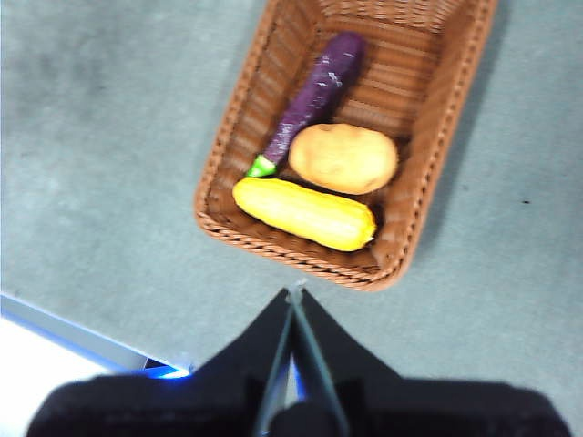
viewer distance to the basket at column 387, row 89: 405mm
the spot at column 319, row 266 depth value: 331mm
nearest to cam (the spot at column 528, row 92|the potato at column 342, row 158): the potato at column 342, row 158
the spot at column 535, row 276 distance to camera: 367mm
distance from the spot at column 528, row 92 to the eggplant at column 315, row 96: 204mm
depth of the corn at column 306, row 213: 353mm
